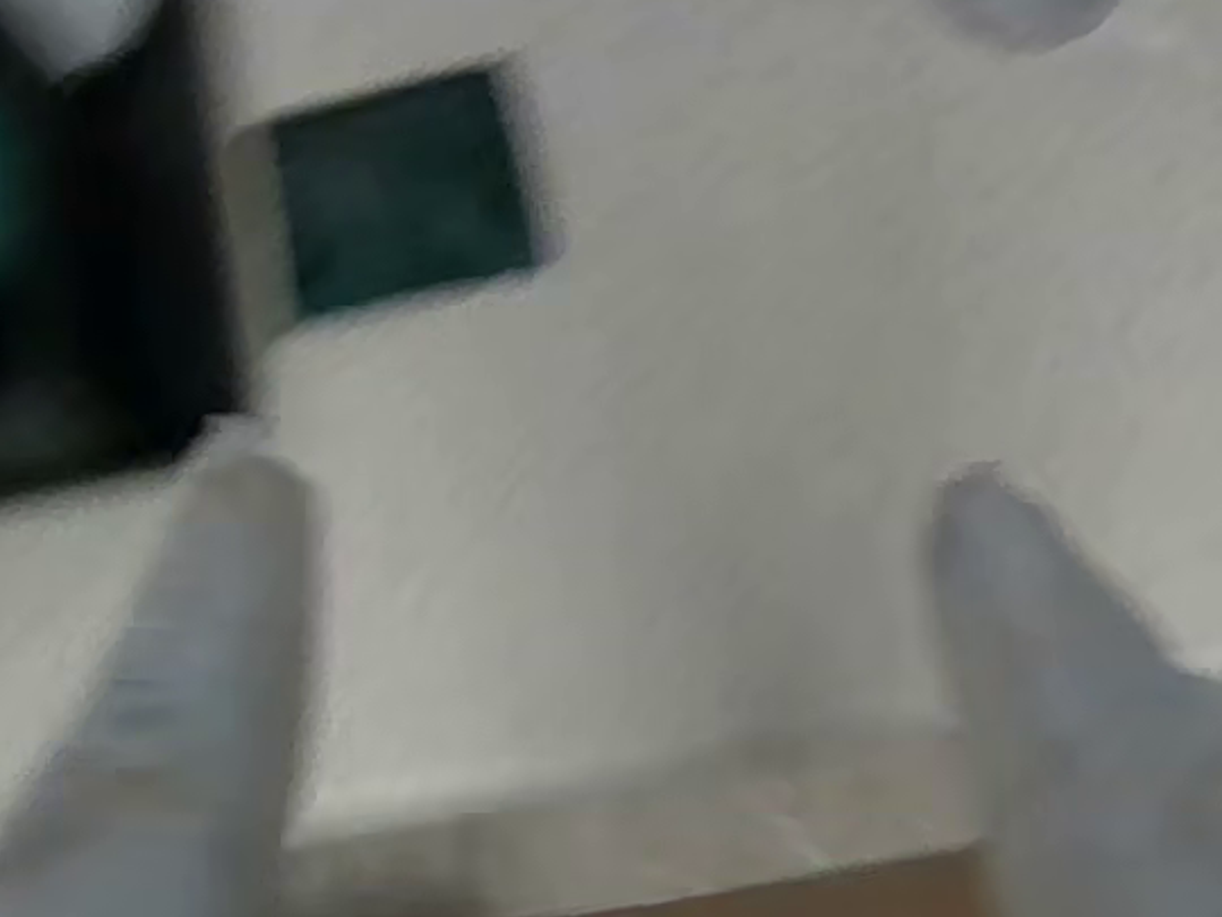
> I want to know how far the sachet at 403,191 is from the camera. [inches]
17.3 in
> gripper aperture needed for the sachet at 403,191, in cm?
7.7 cm
